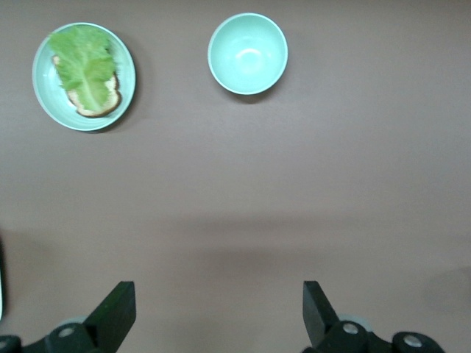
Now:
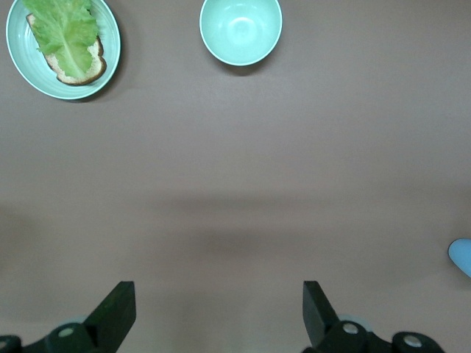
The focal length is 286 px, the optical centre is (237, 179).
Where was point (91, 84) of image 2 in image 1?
[107, 115]
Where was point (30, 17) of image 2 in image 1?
[55, 58]
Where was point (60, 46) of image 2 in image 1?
[80, 82]
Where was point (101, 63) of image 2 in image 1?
[117, 96]
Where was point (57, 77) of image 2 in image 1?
[77, 110]
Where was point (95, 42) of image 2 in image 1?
[111, 77]
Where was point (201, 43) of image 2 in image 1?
[210, 74]
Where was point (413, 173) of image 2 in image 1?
[429, 196]
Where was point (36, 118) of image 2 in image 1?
[56, 149]
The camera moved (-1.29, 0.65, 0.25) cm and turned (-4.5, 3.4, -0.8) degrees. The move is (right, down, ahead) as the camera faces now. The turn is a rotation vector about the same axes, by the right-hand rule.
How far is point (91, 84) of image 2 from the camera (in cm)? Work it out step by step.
Same point in image 1: (107, 115)
Lens distortion: small
Without the rotation = (107, 115) rotated by (4.5, -3.4, 0.8) degrees = (84, 87)
Shift in x = 84 − 91 = -7 px, too small to triangulate
Depth ≈ 52.2 cm
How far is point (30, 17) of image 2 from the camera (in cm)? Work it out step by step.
Same point in image 1: (55, 58)
Lens distortion: small
Without the rotation = (55, 58) rotated by (4.5, -3.4, 0.8) degrees = (24, 22)
Shift in x = 24 − 30 = -6 px, too small to triangulate
Depth ≈ 50.1 cm
